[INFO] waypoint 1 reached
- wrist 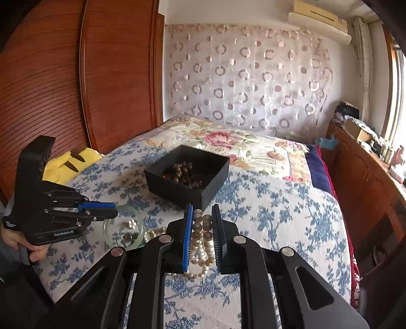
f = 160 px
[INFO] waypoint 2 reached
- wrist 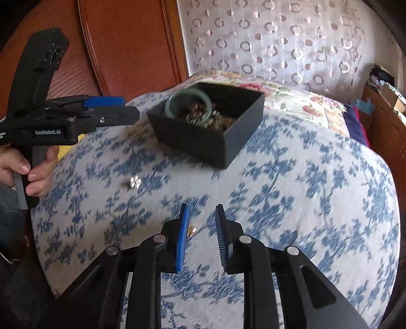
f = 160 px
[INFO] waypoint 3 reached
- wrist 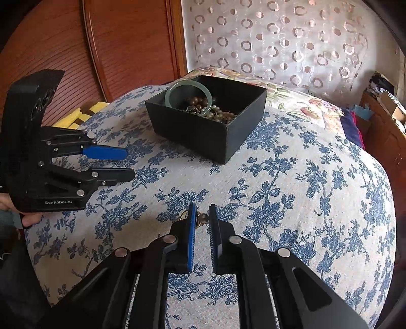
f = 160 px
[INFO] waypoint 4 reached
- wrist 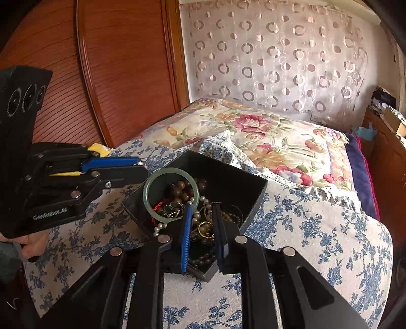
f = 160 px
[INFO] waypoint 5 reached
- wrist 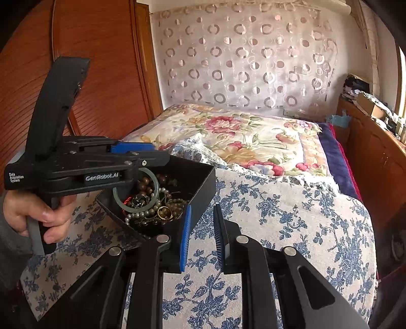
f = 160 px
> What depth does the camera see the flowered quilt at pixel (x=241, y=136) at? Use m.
0.924 m
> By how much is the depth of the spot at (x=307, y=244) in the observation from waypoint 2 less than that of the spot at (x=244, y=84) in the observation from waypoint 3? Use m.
0.095 m
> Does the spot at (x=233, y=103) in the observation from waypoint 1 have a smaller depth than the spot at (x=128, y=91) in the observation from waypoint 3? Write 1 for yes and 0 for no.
0
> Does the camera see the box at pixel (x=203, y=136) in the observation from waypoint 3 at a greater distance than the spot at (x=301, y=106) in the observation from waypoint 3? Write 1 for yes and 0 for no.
0
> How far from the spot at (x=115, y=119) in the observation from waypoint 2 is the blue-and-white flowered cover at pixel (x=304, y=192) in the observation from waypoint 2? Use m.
0.208 m
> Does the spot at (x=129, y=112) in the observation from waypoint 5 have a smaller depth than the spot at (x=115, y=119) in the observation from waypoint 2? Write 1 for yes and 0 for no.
0
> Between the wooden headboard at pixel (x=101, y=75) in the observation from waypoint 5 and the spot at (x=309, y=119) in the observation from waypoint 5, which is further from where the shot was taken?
the spot at (x=309, y=119) in the observation from waypoint 5
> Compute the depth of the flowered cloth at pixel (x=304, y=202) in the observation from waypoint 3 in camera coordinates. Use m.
0.139 m
